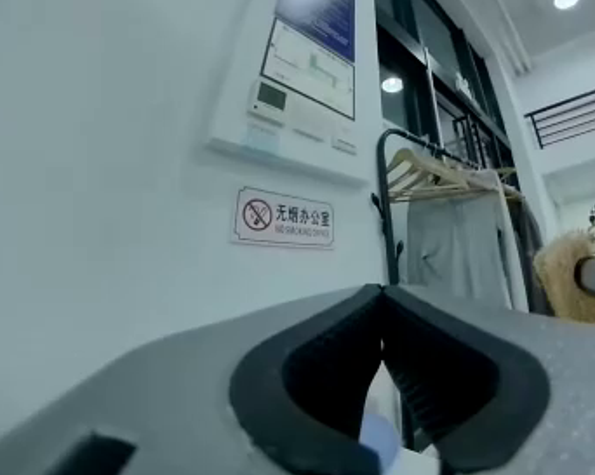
In camera coordinates, the surface at <428, 188> has a depth of 85 centimeters.
From the lens, the surface at <260, 237> is about 57 centimeters away.
From the camera's viewpoint, the closer of the surface at <508, 96> and the surface at <305, 143> is the surface at <305, 143>.
In the depth comparison of the surface at <474, 11> and the surface at <195, 119>, the closer one is the surface at <195, 119>.
From the lens, the surface at <441, 58> is about 227 centimeters away.
The direct distance between the surface at <428, 188> and the surface at <195, 119> works out to 76 centimeters.
